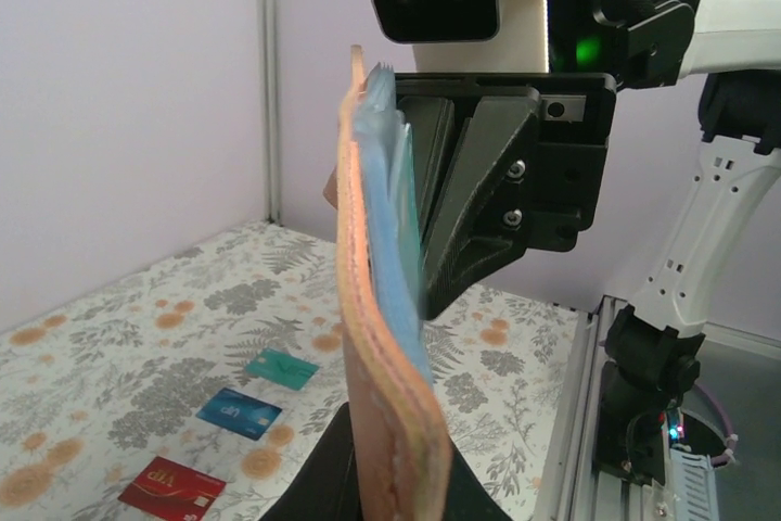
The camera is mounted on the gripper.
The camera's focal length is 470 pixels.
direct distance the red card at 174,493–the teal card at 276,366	8 inches.
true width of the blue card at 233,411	2 inches.
